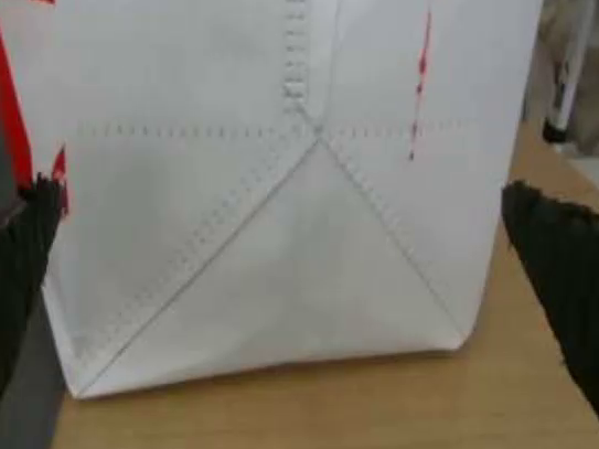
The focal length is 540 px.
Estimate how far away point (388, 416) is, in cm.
25.7
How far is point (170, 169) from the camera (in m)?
0.211
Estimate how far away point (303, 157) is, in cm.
21.5
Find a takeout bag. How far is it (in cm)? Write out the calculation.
Location: (260, 134)
Edges: (18, 100), (522, 100)
Size in the image = 522 − 18 = 504 px
Physical size ≈ 21.1 cm
Distance = focal length × physical size / size in the image = 540 × 21.1 / 504 = 22.6 cm
